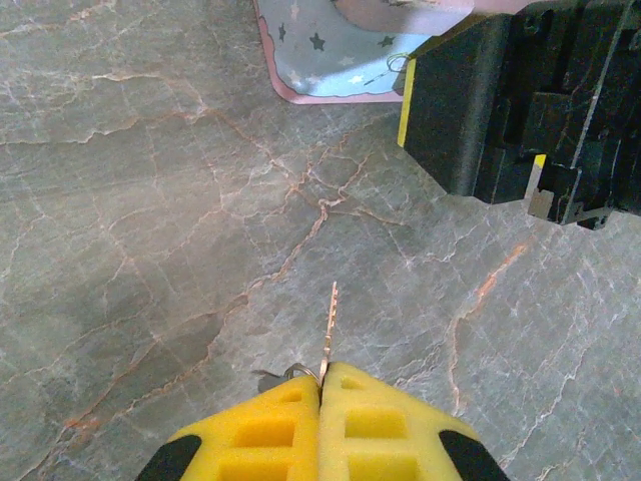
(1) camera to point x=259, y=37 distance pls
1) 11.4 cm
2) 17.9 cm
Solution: 2)
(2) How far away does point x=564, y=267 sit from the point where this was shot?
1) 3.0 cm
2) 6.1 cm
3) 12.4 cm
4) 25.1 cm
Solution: 4)
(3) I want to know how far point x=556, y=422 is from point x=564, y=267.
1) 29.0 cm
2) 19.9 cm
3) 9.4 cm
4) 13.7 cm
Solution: 3)
